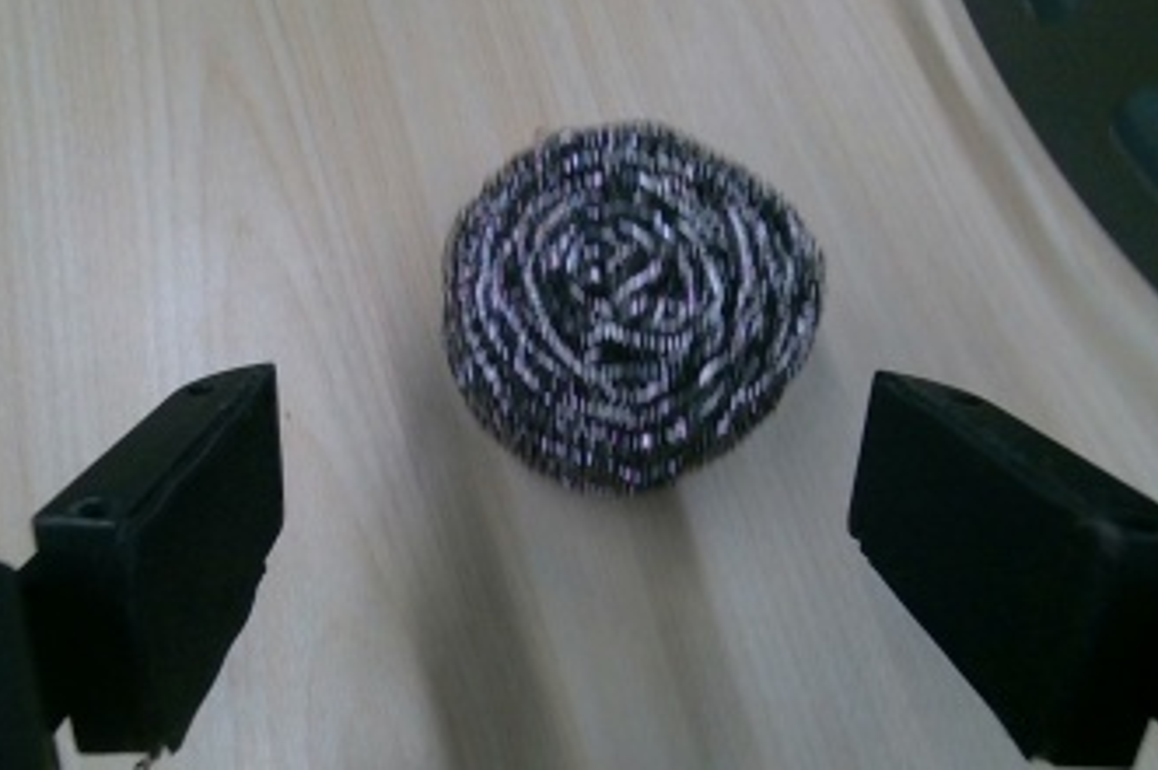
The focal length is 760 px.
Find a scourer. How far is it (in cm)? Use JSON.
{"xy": [634, 302], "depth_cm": 11.0}
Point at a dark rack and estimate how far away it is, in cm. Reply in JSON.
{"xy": [1135, 103], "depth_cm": 13.9}
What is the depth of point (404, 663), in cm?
13.4
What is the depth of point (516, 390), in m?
0.11
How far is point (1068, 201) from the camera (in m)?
0.15
